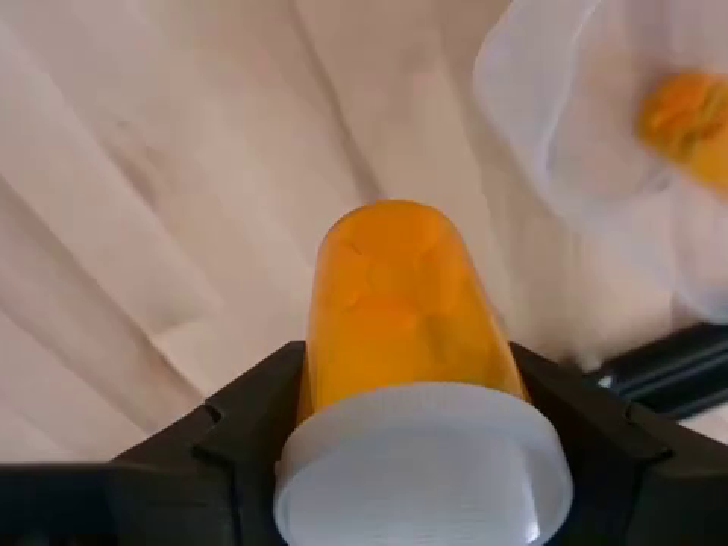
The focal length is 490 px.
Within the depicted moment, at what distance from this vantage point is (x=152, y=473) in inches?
1.64

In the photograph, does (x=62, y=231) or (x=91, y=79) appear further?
(x=62, y=231)

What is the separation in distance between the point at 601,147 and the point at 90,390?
0.295 metres

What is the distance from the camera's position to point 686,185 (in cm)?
25.6

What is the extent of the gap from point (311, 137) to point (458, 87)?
6.6 centimetres

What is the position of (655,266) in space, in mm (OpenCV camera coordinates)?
(168, -4, 284)

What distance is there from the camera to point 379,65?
20.1 centimetres

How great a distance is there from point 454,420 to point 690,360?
314mm

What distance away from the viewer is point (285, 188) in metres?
0.225

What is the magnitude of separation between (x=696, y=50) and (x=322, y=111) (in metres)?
0.166

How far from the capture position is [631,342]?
316mm

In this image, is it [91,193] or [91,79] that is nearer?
[91,79]

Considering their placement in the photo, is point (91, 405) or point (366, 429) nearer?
point (366, 429)

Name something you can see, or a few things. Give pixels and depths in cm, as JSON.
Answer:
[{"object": "white cap", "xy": [419, 454], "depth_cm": 6.9}]

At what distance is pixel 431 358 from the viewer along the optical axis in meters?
0.083

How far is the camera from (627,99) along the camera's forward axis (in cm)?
22.5

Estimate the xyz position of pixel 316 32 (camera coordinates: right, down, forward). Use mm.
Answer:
(-18, -92, 190)

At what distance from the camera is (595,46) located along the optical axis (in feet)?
0.683
